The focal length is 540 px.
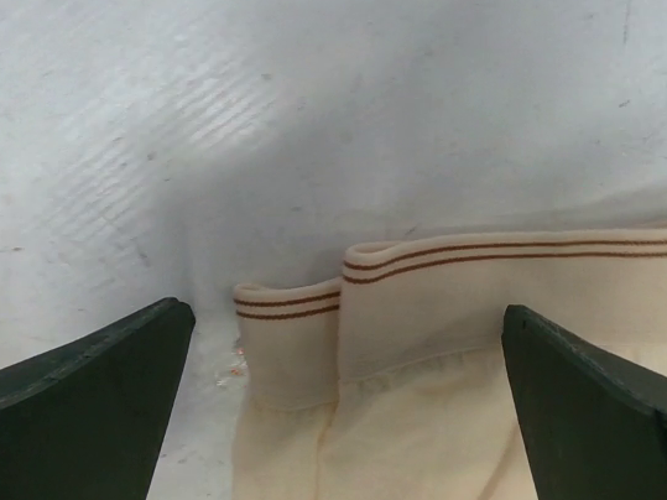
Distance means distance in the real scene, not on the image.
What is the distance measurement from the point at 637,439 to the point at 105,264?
0.132m

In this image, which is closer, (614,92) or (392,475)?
(614,92)

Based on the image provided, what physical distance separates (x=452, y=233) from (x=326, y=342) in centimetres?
4.8

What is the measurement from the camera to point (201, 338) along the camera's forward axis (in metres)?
0.157

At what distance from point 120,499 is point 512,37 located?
141 millimetres

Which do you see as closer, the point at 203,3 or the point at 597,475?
the point at 597,475

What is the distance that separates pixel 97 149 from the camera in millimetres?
140

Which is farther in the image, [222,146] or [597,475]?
[222,146]

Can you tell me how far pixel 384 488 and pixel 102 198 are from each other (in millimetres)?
122

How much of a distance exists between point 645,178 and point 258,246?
0.112 meters

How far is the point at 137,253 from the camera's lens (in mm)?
148

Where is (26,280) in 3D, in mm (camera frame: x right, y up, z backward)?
(-83, -8, -149)

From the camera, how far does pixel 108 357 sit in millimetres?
105

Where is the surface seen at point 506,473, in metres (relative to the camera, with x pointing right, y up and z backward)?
(0.057, -0.073, -0.172)

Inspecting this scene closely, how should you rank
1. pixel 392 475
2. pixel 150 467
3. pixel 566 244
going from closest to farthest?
pixel 150 467, pixel 566 244, pixel 392 475

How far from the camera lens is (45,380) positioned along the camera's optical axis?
0.294 ft

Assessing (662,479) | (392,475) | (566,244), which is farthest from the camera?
(392,475)

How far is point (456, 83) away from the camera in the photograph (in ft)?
0.453

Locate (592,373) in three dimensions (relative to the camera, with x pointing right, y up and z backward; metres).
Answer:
(0.045, -0.021, -0.090)

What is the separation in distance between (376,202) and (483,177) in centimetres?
3.0

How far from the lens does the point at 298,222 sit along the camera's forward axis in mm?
148

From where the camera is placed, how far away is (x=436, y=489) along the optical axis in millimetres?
172

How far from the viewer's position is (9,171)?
0.141 m
